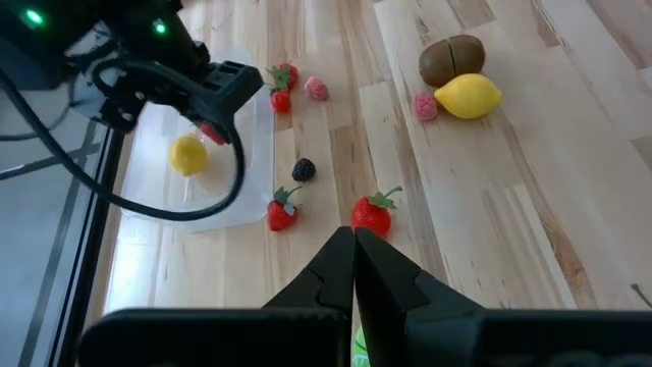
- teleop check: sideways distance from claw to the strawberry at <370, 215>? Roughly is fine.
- right by 26 mm
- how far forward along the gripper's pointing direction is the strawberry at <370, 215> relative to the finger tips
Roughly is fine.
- 171 mm
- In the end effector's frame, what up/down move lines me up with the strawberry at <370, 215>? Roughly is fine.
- down by 69 mm
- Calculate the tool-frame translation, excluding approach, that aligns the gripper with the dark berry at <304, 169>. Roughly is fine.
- left by 37 mm / down by 47 mm
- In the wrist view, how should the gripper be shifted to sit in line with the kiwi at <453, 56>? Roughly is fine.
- right by 113 mm / up by 66 mm
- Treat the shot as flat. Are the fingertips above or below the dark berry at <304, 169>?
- below
